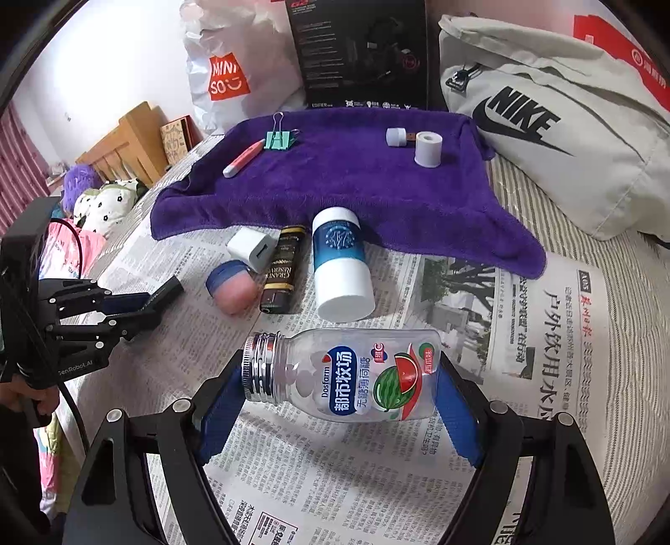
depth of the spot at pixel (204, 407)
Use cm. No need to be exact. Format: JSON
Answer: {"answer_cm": 7}
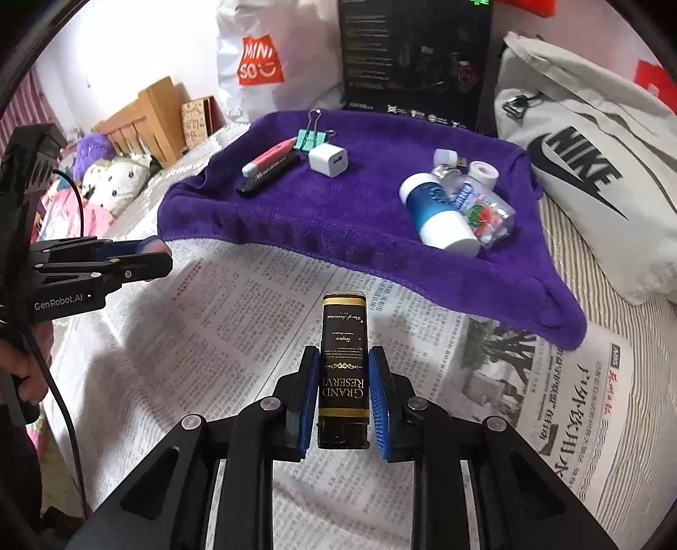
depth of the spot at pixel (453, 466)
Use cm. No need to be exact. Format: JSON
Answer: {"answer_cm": 5}
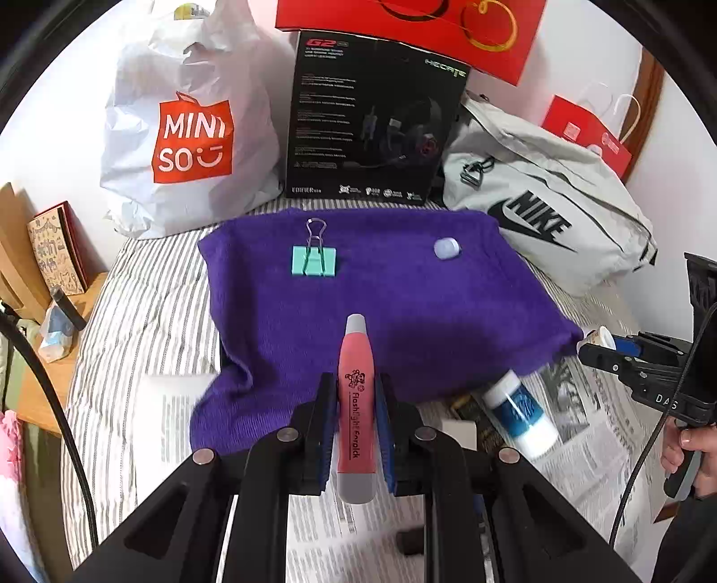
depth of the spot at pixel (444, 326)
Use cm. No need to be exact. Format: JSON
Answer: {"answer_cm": 25}
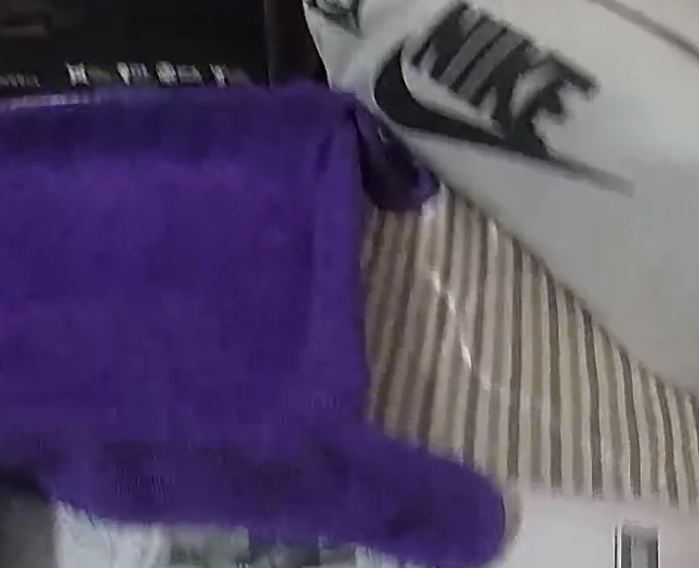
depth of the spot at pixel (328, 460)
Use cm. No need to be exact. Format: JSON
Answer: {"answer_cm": 17}
